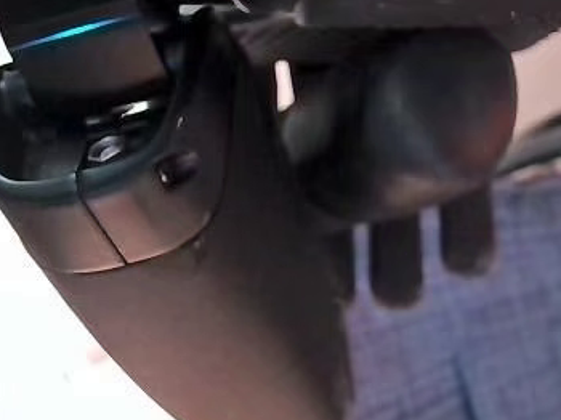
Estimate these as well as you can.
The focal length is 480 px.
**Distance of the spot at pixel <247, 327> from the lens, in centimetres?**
7.5 centimetres

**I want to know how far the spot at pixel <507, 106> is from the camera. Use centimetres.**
7.6 centimetres

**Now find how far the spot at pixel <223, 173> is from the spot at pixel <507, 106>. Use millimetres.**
48 millimetres

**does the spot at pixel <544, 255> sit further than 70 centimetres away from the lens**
No

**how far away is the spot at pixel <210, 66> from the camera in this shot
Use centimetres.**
6.4 centimetres

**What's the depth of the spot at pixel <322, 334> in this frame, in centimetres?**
8.5 centimetres

